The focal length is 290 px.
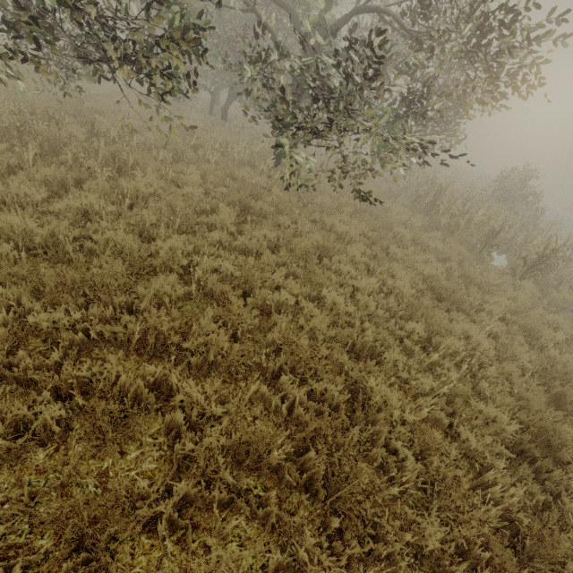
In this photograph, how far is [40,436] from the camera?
2.58 metres

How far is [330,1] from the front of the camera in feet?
27.8

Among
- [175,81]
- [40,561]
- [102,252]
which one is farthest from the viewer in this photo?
[175,81]

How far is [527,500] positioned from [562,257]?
8.96 metres

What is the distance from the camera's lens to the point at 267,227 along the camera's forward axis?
673 cm

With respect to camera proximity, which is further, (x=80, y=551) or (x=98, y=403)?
(x=98, y=403)

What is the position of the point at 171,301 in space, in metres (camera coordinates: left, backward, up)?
(1.65, -4.12, -0.21)

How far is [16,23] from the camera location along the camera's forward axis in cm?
423

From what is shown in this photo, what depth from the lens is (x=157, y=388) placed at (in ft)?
10.9

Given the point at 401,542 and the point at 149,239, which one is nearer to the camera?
the point at 401,542

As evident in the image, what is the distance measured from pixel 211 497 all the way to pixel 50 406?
5.79ft

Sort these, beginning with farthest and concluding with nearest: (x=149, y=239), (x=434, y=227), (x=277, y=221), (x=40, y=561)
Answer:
1. (x=434, y=227)
2. (x=277, y=221)
3. (x=149, y=239)
4. (x=40, y=561)

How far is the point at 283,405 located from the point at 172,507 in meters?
1.41

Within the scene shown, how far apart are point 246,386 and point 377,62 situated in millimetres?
5364

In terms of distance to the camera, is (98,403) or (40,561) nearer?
(40,561)

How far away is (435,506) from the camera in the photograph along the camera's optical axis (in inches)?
110

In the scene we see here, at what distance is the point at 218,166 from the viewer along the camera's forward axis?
923 cm

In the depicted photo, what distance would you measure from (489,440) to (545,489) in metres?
0.92

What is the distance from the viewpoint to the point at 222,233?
607 centimetres

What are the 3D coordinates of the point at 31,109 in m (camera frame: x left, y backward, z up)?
(6.74, -7.58, 4.68)

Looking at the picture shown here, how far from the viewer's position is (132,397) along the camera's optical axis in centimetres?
297

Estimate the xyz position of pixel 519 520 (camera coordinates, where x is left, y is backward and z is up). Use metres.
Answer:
(-2.49, -3.06, -2.50)

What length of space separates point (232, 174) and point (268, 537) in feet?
30.4
